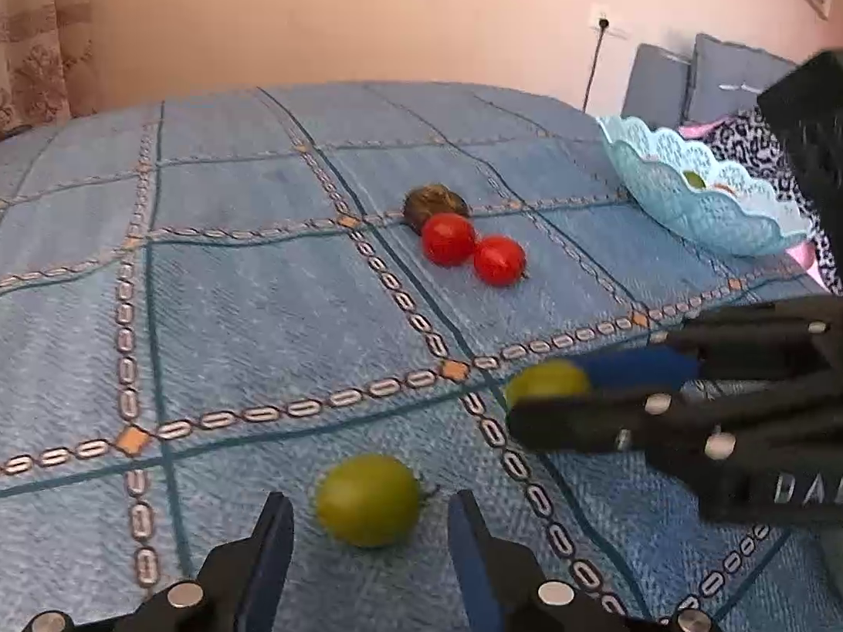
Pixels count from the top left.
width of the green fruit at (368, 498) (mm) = 29
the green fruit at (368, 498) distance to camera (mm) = 124
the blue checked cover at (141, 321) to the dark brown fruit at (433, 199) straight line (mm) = 170
